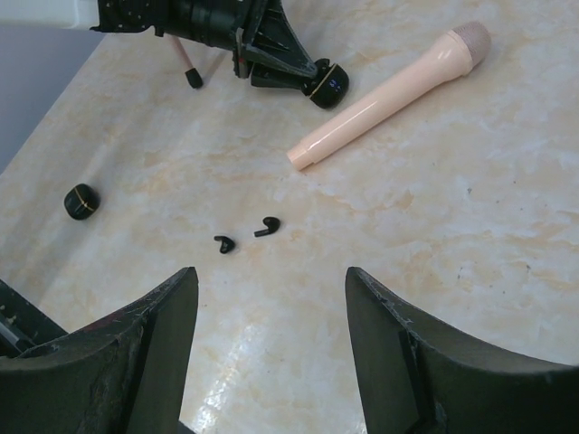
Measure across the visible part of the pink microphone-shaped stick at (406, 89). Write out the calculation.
True size ≈ 22.9 cm
Edges: (300, 169), (486, 31)
Apparent size = √((486 - 300)² + (169 - 31)²) = 232 px
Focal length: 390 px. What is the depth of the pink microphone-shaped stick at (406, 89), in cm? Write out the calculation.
Depth = focal length · true size / apparent size = 390 · 22.9 / 232 = 38.5 cm
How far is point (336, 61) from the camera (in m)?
0.496
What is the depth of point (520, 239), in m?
0.324
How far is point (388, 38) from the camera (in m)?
0.480
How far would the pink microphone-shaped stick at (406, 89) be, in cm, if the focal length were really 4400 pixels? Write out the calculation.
Depth = focal length · true size / apparent size = 4400 · 22.9 / 232 = 434.3 cm
